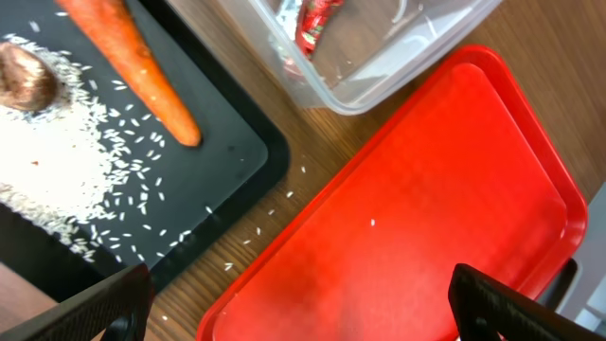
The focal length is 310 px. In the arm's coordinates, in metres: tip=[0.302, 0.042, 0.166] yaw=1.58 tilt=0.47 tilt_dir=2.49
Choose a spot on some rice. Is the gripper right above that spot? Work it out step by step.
Rice: pixel (57, 162)
Spot straight below the gripper: (242, 193)
Gap right in the image ≈ -0.133 m
Gap up in the image ≈ 0.026 m
Image right, in the arm's axes = (cos(yaw), sin(yaw)) = (cos(1.58), sin(1.58)) = (-0.009, 1.000)
Image up, in the arm's axes = (-sin(yaw), cos(yaw)) = (-1.000, -0.009)
Move = gap right · image right + gap up · image up = -0.133 · (-0.009, 1.000) + 0.026 · (-1.000, -0.009) = (-0.025, -0.133) m
Target = tip + move = (0.302, 0.042) + (-0.025, -0.133) = (0.277, -0.091) m
Length of the move = √((-0.025)² + (-0.133)²) = 0.135 m
Lined up (within 0.02 m)? 0.135 ≥ 0.02, so no
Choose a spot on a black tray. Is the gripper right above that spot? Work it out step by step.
Black tray: pixel (227, 162)
Spot straight below the gripper: (242, 193)
Gap right in the image ≈ -0.012 m
Gap up in the image ≈ 0.025 m
Image right, in the arm's axes = (cos(yaw), sin(yaw)) = (cos(1.58), sin(1.58)) = (-0.009, 1.000)
Image up, in the arm's axes = (-sin(yaw), cos(yaw)) = (-1.000, -0.009)
Move = gap right · image right + gap up · image up = -0.012 · (-0.009, 1.000) + 0.025 · (-1.000, -0.009) = (-0.025, -0.012) m
Target = tip + move = (0.302, 0.042) + (-0.025, -0.012) = (0.277, 0.030) m
Length of the move = √((-0.025)² + (-0.012)²) = 0.028 m
Lined up (within 0.02 m)? 0.028 ≥ 0.02, so no
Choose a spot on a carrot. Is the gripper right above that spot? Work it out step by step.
Carrot: pixel (142, 65)
Spot straight below the gripper: (242, 193)
Gap right in the image ≈ -0.069 m
Gap up in the image ≈ 0.093 m
Image right, in the arm's axes = (cos(yaw), sin(yaw)) = (cos(1.58), sin(1.58)) = (-0.009, 1.000)
Image up, in the arm's axes = (-sin(yaw), cos(yaw)) = (-1.000, -0.009)
Move = gap right · image right + gap up · image up = -0.069 · (-0.009, 1.000) + 0.093 · (-1.000, -0.009) = (-0.092, -0.070) m
Target = tip + move = (0.302, 0.042) + (-0.092, -0.070) = (0.210, -0.028) m
Length of the move = √((-0.092)² + (-0.070)²) = 0.116 m
Lined up (within 0.02 m)? 0.116 ≥ 0.02, so no
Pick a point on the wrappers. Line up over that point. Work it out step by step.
Wrappers: pixel (317, 23)
Spot straight below the gripper: (242, 193)
Gap right in the image ≈ 0.061 m
Gap up in the image ≈ 0.140 m
Image right, in the arm's axes = (cos(yaw), sin(yaw)) = (cos(1.58), sin(1.58)) = (-0.009, 1.000)
Image up, in the arm's axes = (-sin(yaw), cos(yaw)) = (-1.000, -0.009)
Move = gap right · image right + gap up · image up = 0.061 · (-0.009, 1.000) + 0.140 · (-1.000, -0.009) = (-0.141, 0.060) m
Target = tip + move = (0.302, 0.042) + (-0.141, 0.060) = (0.161, 0.102) m
Length of the move = √((-0.141)² + 0.060²) = 0.153 m
Lined up already (within 0.02 m)? 0.153 ≥ 0.02, so no
